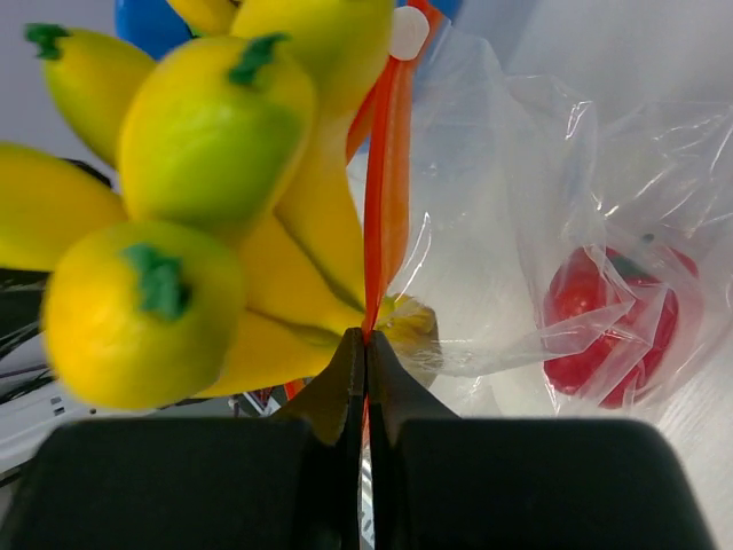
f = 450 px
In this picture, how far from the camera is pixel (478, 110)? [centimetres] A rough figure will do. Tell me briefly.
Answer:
Looking through the camera, pixel (478, 110) is about 34 centimetres away.
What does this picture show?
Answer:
A dark gripper pinches the orange edge of a clear plastic bag, with a red item seen through the plastic and yellow artificial-looking produce on the left.
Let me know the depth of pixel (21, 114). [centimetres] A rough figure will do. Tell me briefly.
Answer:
The z-distance from the camera to pixel (21, 114) is 51 centimetres.
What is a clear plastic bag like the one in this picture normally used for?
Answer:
It is normally used for holding and storing items such as food while keeping them visible.
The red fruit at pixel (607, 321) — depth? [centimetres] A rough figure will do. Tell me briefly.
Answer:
Looking through the camera, the red fruit at pixel (607, 321) is about 28 centimetres away.
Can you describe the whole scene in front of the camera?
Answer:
A dark two-fingered gripper is closed on the orange edge of a clear plastic bag. A shiny red fruit or vegetable can be seen through the plastic on the right, resting above a pale surface. On the left, close to the camera, is a bunch of yellow and greenish artificial-looking produce with green stem tops.
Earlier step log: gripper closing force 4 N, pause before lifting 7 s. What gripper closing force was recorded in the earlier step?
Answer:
The recorded gripper closing force was 4 N.
